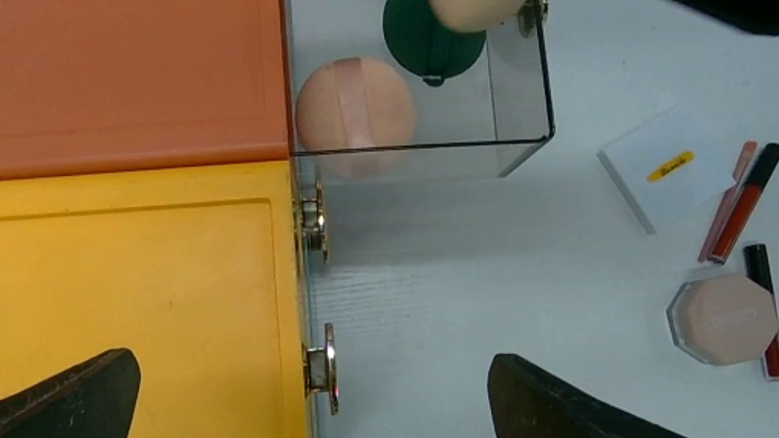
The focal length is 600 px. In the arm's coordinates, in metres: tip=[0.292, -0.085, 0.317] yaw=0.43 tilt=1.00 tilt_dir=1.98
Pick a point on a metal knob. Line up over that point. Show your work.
Metal knob: at (319, 363)
Spot straight below the gripper: (315, 362)
Error right in the image ≈ 0.002 m
Error up in the image ≈ -0.001 m
Image right, in the arm's axes = (cos(yaw), sin(yaw)) = (cos(0.43), sin(0.43)) = (0.909, 0.417)
Image up, in the arm's axes = (-sin(yaw), cos(yaw)) = (-0.417, 0.909)
Move = error right × image right + error up × image up = 0.002 × (0.909, 0.417) + (-0.001) × (-0.417, 0.909) = (0.002, 0.000) m
Goal = tip + move = (0.292, -0.085) + (0.002, 0.000) = (0.294, -0.085) m
Length of the move = √(0.002² + 0.000²) = 0.002 m
Lined up to begin with (within 0.02 m)? 0.002 < 0.02, so yes
